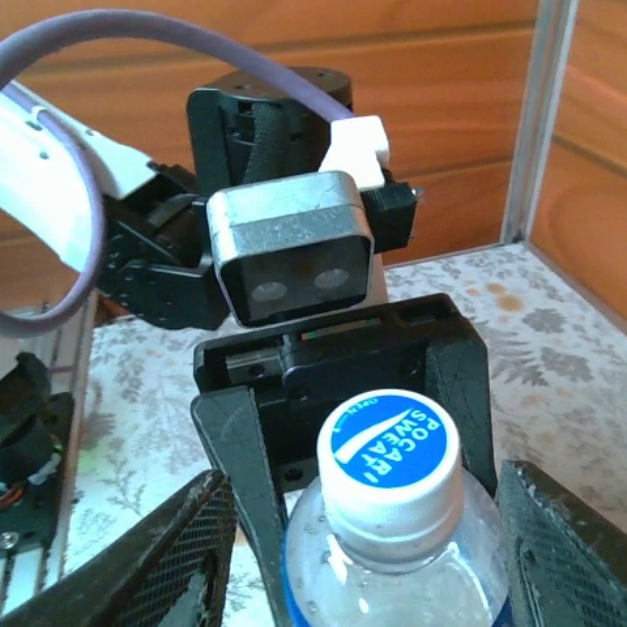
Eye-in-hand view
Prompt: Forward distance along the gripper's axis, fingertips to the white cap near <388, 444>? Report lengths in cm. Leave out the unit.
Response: 1.0

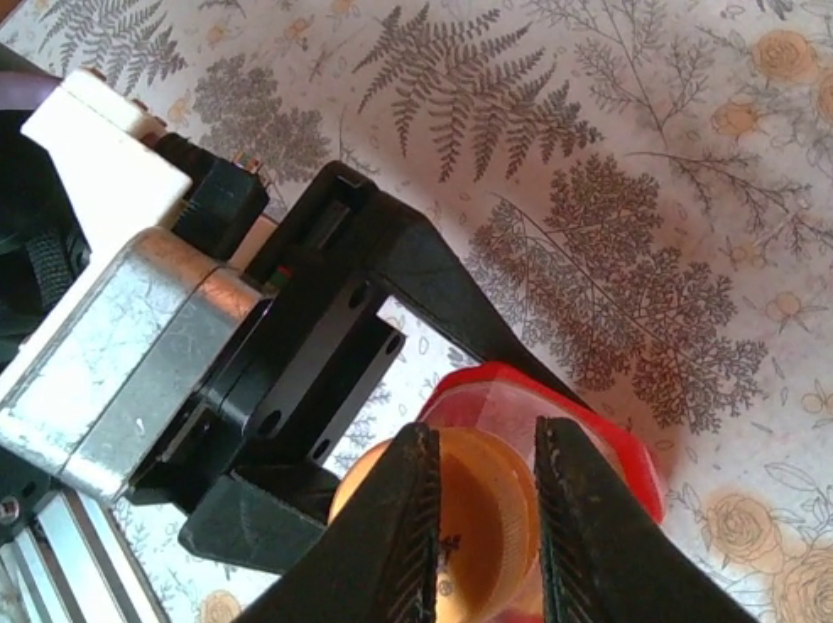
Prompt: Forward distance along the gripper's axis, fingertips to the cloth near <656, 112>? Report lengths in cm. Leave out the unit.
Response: 25.5

